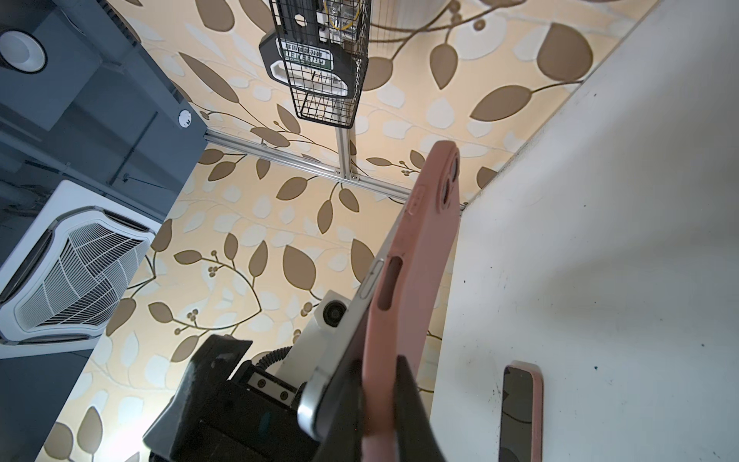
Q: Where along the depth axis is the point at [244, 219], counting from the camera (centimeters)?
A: about 87.1 centimetres
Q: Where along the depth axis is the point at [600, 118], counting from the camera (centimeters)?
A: about 34.0 centimetres
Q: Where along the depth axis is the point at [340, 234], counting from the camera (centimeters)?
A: about 88.0 centimetres
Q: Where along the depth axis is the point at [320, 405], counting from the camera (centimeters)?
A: about 8.2 centimetres
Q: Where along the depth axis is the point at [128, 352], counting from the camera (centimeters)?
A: about 72.7 centimetres
